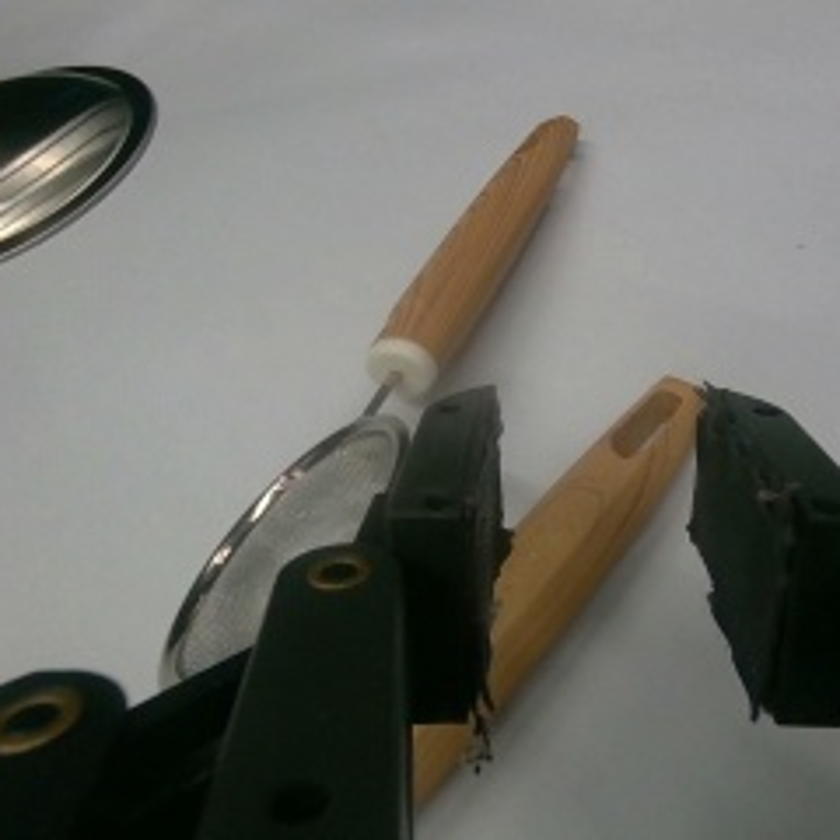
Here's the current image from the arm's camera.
the wooden handle seen at (439,306) how wide
Reply in plain English. 1.9 centimeters wide.
Work out how far the wooden handle seen at (439,306) is from the camera's viewpoint. Reply in plain English. Looks like 19.1 centimeters.
